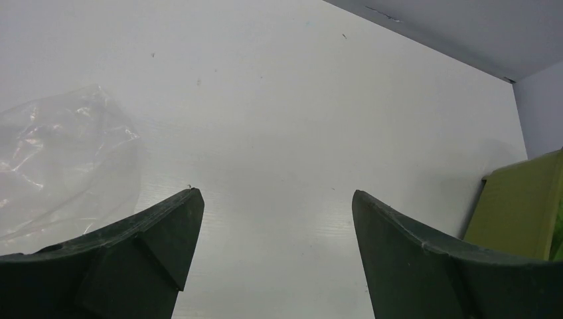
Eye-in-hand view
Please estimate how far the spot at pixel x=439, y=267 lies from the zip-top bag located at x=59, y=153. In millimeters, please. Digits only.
411
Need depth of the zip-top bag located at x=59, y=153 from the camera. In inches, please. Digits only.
13.3
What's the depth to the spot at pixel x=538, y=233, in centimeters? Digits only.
41.7
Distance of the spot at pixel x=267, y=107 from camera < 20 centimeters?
no
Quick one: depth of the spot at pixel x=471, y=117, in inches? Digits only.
27.4
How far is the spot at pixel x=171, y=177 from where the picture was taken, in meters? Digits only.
0.383
